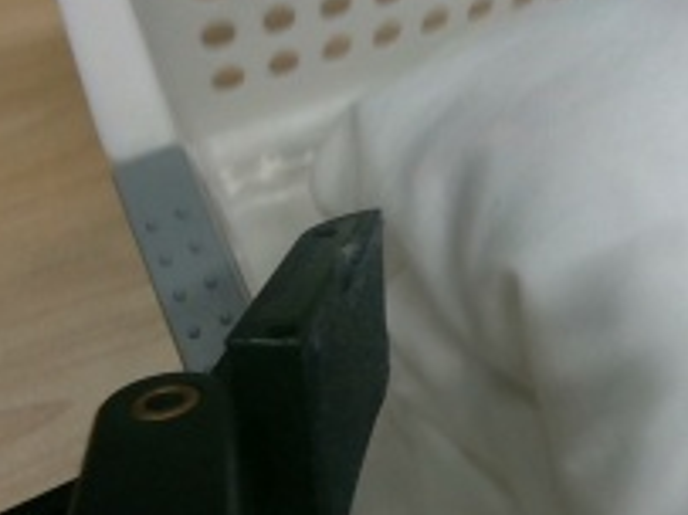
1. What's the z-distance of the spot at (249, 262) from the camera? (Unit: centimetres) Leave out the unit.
19.8
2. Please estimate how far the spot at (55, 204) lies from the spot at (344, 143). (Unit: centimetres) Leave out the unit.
7.6
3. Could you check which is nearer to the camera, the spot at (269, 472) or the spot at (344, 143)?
spot at (269, 472)
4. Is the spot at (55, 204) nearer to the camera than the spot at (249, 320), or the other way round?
spot at (249, 320)
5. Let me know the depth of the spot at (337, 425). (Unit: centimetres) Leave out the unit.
7.9
